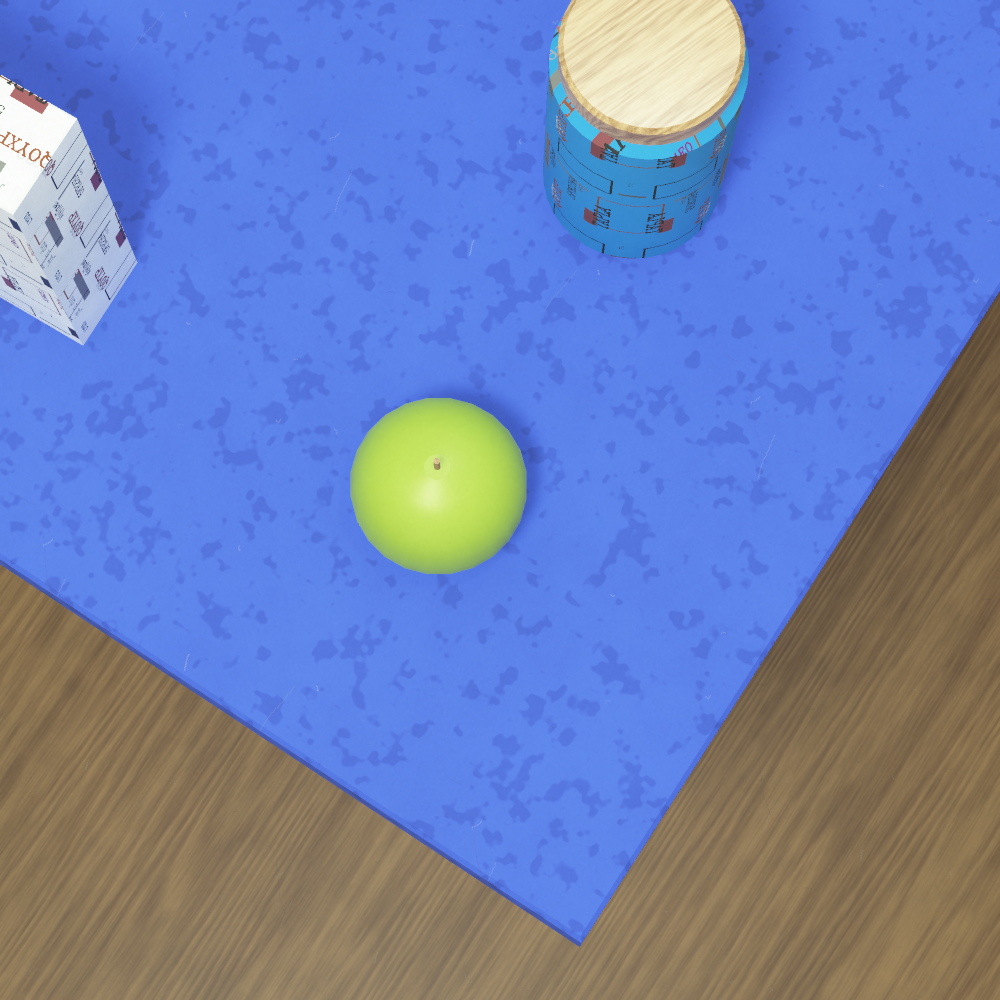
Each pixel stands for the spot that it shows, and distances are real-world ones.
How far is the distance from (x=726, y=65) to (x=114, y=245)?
263 mm

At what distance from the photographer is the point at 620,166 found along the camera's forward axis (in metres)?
1.029

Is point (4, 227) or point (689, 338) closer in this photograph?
point (4, 227)

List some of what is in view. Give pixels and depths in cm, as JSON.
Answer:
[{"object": "jar", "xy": [641, 119], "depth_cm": 99.9}]

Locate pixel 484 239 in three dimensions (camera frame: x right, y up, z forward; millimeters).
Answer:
(-7, 110, 1144)

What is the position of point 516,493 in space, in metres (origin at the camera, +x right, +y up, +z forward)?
(0.007, 0.003, 1.071)

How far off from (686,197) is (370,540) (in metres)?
0.184

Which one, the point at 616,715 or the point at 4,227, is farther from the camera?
the point at 616,715

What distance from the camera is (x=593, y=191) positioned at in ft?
3.506

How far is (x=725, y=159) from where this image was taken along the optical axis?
1.076 m

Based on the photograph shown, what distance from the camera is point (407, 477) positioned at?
1056 millimetres

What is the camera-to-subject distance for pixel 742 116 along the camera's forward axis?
115.6 centimetres

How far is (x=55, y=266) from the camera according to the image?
1.042 meters

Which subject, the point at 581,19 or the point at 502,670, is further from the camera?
the point at 502,670

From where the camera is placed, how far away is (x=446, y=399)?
107.9 centimetres

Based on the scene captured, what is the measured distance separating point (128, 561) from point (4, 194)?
0.655 feet

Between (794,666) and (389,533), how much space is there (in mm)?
985

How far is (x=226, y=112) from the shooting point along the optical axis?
115.6 centimetres
